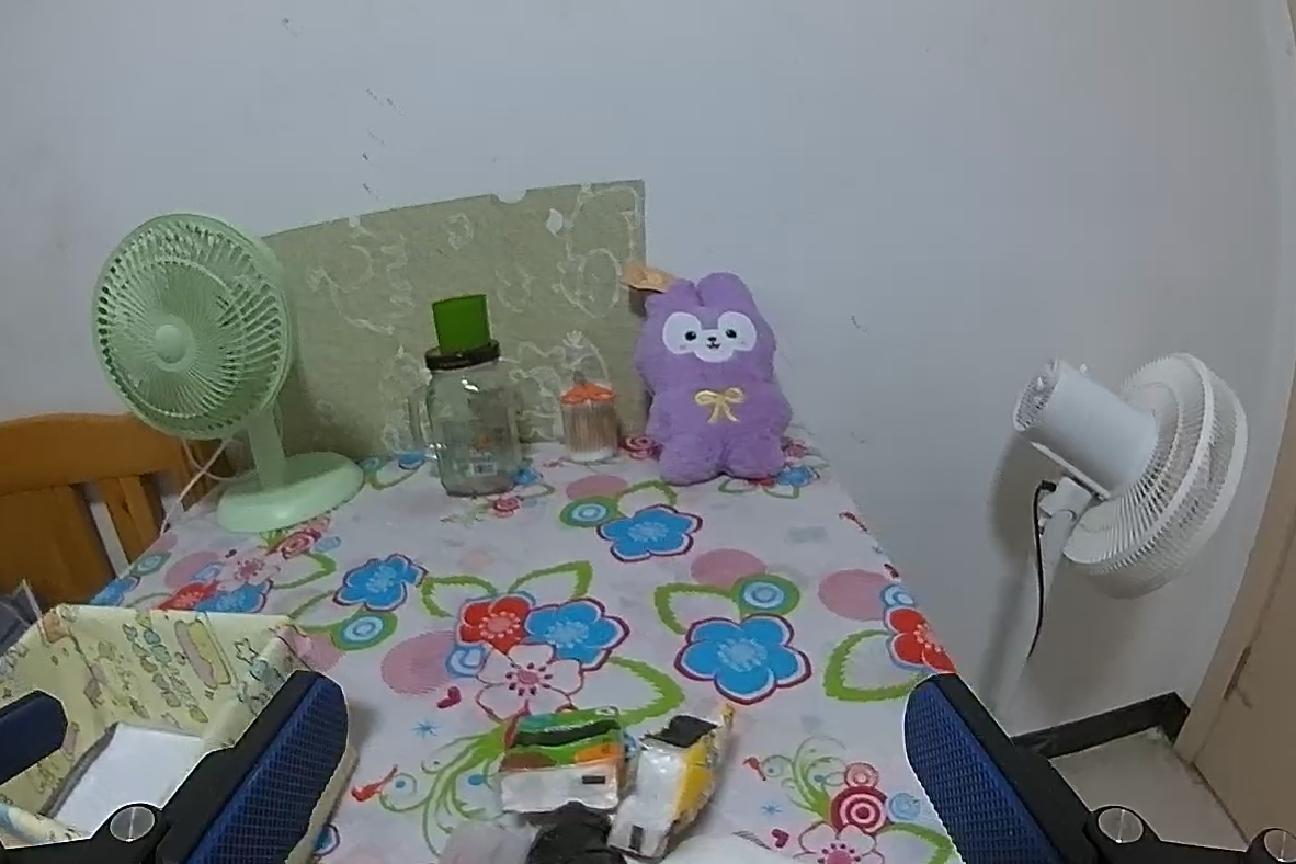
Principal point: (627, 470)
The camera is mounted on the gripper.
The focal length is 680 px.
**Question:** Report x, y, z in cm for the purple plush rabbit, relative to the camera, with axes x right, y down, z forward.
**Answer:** (7.7, -12.1, 62.1)

